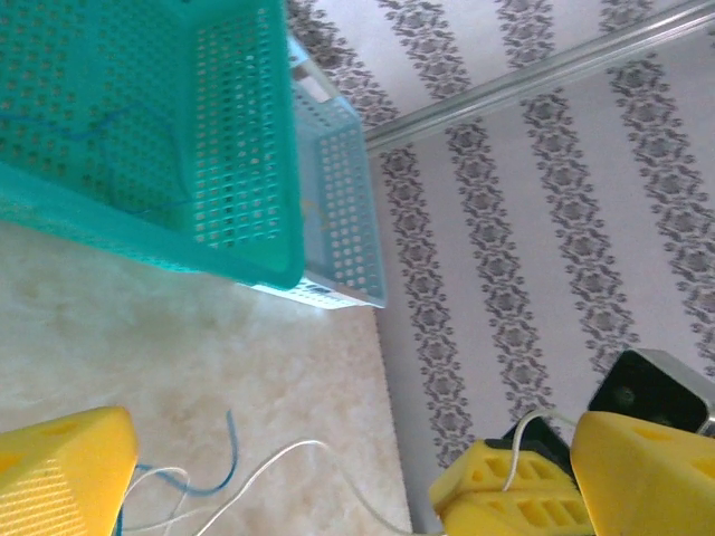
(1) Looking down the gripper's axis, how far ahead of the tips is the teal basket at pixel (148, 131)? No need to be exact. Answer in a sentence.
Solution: Along the tool axis, the teal basket at pixel (148, 131) sits beyond the tool tip by 32 cm.
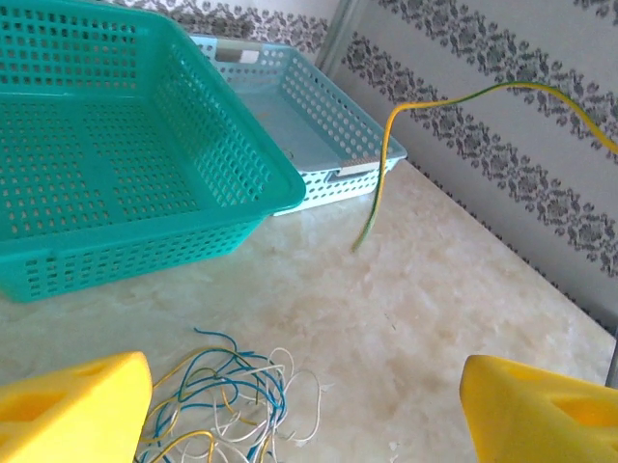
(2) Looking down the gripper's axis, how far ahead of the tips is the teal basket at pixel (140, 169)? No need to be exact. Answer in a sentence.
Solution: Along the tool axis, the teal basket at pixel (140, 169) sits beyond the tool tip by 34 cm.
